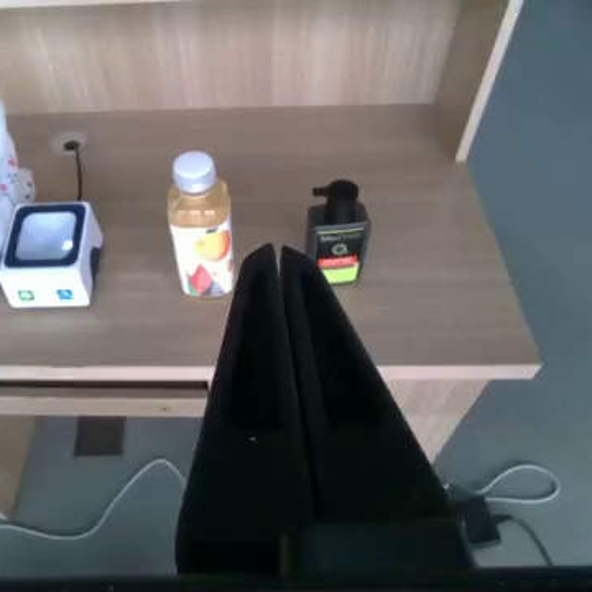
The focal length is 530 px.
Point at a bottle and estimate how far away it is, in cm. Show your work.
Pixel: (196, 198)
Opposite edges: (170, 226), (229, 222)
Span in the image = √((229 - 170)² + (226 - 222)²) = 59 px
Real span ≈ 5.8 cm
Distance from the camera = focal length · real span / span in the image = 530 · 5.8 / 59 = 52.1 cm
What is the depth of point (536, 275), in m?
1.57
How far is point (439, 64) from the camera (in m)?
0.74
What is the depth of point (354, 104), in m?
0.80
